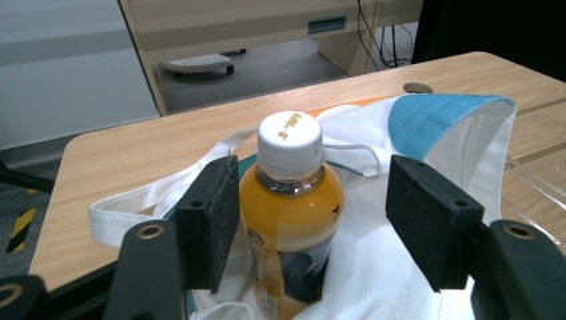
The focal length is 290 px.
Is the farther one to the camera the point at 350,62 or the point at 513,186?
the point at 350,62

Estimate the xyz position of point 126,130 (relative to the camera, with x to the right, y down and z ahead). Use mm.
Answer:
(-232, -44, 426)

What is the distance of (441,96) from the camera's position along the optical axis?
0.227 m

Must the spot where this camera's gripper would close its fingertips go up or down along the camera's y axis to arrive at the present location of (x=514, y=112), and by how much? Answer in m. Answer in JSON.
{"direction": "up", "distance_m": 0.030}

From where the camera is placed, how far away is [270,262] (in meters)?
0.161

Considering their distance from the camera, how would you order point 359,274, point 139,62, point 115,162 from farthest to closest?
1. point 139,62
2. point 115,162
3. point 359,274

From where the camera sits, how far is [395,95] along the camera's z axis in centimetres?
49.2

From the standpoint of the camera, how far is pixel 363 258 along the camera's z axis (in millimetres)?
212

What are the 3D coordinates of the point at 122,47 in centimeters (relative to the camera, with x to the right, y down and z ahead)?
(-65.9, -46.1, 117.5)

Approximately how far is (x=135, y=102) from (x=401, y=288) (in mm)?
1408

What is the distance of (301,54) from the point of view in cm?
212.2

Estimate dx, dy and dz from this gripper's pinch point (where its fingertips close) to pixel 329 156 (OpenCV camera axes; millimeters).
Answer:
(30, 2, 113)

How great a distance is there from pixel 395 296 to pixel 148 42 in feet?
4.475

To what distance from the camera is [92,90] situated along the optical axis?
1236mm

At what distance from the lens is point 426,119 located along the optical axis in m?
0.218

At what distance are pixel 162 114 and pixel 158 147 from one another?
3.680 ft

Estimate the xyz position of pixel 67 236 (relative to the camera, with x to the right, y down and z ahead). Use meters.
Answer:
(-0.216, 0.077, 0.287)

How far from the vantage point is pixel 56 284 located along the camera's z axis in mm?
250

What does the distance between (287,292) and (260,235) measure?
2.25 inches

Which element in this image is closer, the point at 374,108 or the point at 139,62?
the point at 374,108

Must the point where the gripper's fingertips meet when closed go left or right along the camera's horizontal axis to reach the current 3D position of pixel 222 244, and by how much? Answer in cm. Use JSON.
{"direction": "left", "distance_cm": 2.2}

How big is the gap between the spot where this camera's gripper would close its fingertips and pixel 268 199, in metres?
0.042

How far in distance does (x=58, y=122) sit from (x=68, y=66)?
27.4 centimetres

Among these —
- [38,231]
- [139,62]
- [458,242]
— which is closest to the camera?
[458,242]

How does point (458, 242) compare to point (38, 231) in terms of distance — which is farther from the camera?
point (38, 231)

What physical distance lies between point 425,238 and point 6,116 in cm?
162.7

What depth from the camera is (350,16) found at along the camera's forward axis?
1496mm
